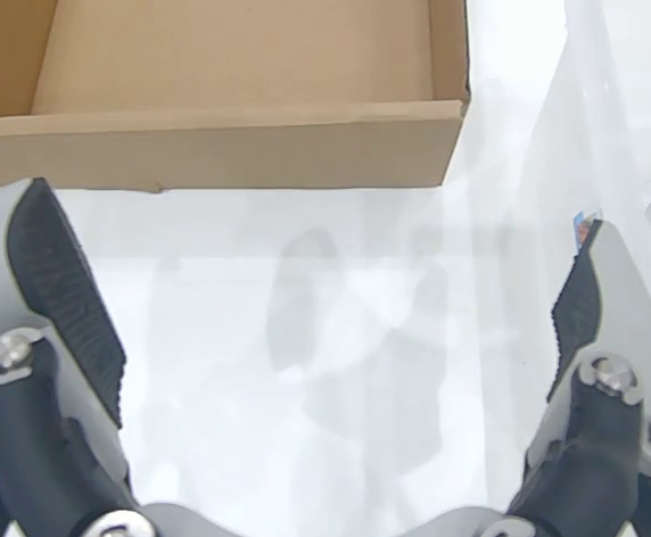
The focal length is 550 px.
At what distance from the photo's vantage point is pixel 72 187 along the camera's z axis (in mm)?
248

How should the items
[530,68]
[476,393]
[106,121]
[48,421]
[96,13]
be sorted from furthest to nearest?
[96,13] → [530,68] → [476,393] → [106,121] → [48,421]

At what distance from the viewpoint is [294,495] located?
0.720 feet

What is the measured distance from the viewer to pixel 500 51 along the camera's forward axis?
0.254 metres

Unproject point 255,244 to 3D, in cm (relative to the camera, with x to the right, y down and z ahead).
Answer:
(-3.1, -1.1, 24.0)

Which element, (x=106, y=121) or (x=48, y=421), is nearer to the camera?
(x=48, y=421)

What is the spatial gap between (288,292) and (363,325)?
0.034 metres

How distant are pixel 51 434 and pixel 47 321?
0.020m

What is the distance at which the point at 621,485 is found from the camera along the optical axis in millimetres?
77

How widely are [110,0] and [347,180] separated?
0.176 metres

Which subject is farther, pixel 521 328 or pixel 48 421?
pixel 521 328

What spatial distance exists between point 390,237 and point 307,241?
0.036m

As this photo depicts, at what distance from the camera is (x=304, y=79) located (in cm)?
25.5

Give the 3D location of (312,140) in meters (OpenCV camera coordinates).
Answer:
(-0.004, -0.045, 0.189)

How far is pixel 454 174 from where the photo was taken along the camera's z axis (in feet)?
0.786

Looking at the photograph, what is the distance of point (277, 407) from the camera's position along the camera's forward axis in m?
0.226

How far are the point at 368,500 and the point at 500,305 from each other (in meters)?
0.091

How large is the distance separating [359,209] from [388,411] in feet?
0.274

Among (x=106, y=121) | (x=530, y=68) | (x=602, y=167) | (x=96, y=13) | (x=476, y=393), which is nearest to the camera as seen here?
(x=602, y=167)

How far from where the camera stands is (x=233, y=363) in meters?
0.231

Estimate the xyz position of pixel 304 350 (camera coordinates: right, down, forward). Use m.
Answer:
(-0.009, 0.034, 0.230)

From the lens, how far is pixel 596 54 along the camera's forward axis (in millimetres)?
144
